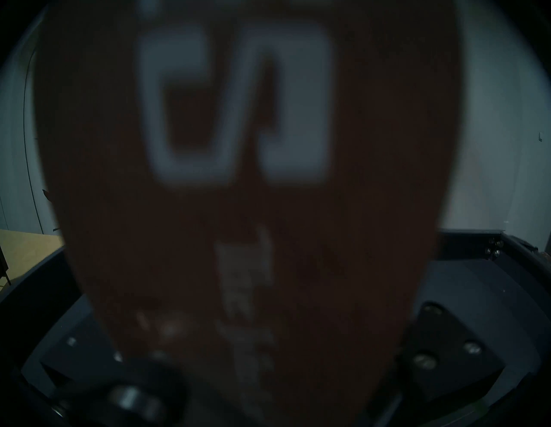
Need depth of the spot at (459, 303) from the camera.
About 220 millimetres from the camera.

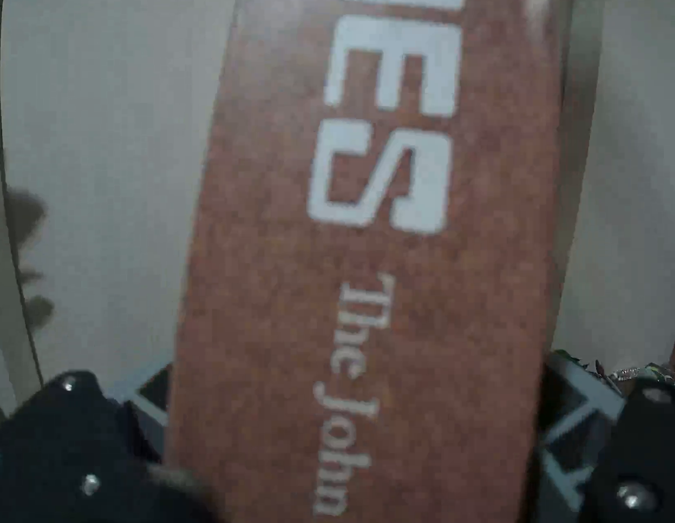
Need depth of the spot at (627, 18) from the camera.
About 1196 millimetres from the camera.

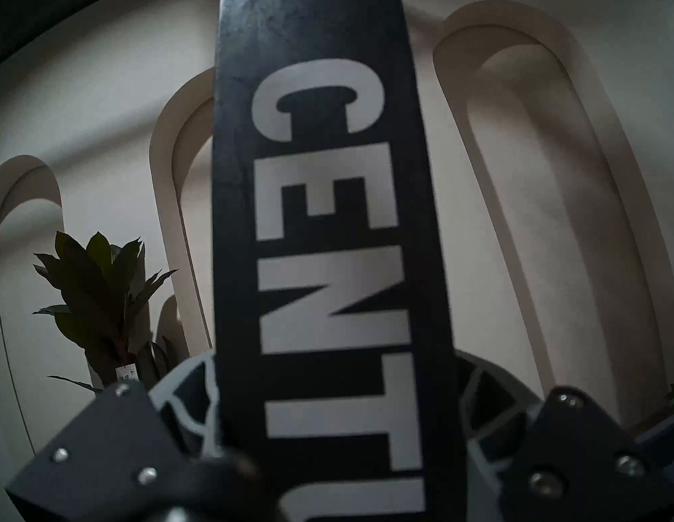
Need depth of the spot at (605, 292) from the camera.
About 1373 millimetres from the camera.

